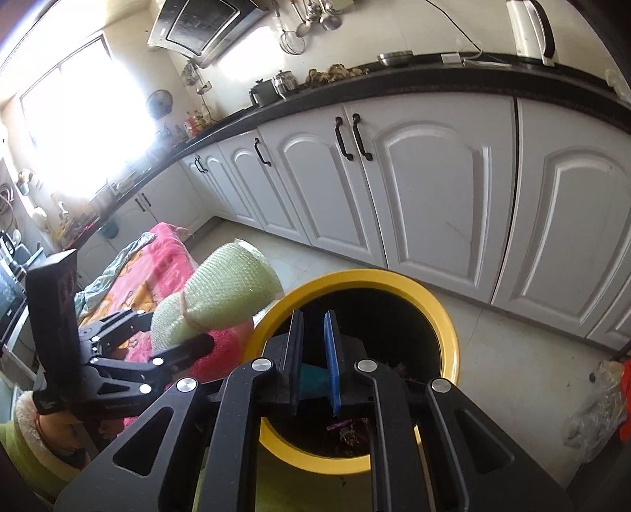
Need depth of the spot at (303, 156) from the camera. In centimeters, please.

The camera is 73.1 cm from the spot at (303, 156).

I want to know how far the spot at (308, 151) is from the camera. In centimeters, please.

The depth is 70.2 cm.

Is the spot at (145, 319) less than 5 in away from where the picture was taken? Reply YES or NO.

NO.

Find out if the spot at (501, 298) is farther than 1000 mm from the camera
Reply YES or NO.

NO.

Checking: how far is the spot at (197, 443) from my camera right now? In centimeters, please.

Maybe 5.3 cm.

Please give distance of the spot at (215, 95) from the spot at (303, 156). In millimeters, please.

About 1629 mm.

